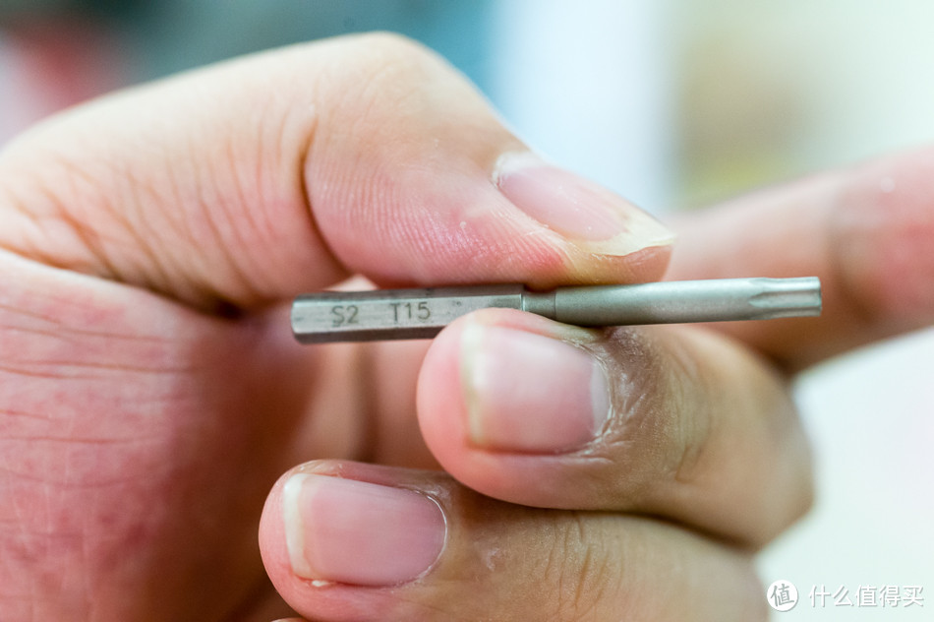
I'm wondering how far the metal screwdriver bit @ column 548, row 304 is from the surface at column 563, row 401. around 9 mm
Depth estimate for the metal screwdriver bit @ column 548, row 304, please. around 87 mm
Say how far the surface at column 537, row 336 is from the surface at column 43, row 286. around 50 mm
Less than 60 mm between the lens and the surface at column 573, row 259? no
What is the distance between the camera and the surface at column 537, row 336? around 83 mm
